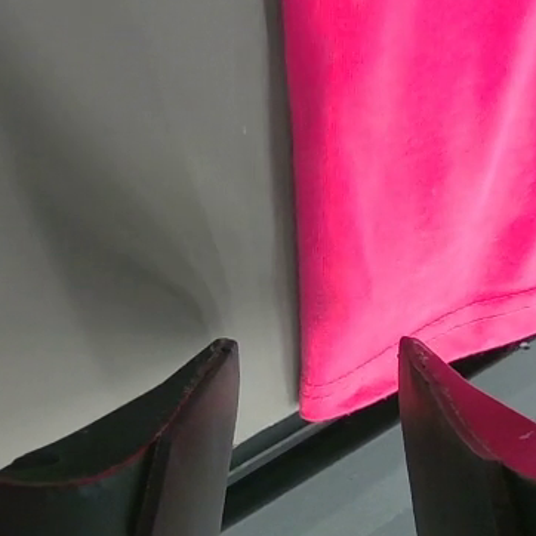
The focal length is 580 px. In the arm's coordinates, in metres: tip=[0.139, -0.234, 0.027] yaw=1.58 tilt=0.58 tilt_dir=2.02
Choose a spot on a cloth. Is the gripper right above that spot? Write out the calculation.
Cloth: pixel (527, 99)
Spot straight below the gripper: (283, 313)
Offset right in the image ≈ 0.075 m
Offset up in the image ≈ 0.047 m
Image right, in the arm's axes = (cos(yaw), sin(yaw)) = (cos(1.58), sin(1.58)) = (-0.009, 1.000)
Image up, in the arm's axes = (-sin(yaw), cos(yaw)) = (-1.000, -0.009)
Move = offset right × image right + offset up × image up = 0.075 × (-0.009, 1.000) + 0.047 × (-1.000, -0.009) = (-0.048, 0.075) m
Target = tip + move = (0.139, -0.234) + (-0.048, 0.075) = (0.091, -0.159) m
Distance to move = √((-0.048)² + 0.075²) = 0.089 m
Lined up (within 0.02 m)? 0.089 ≥ 0.02, so no
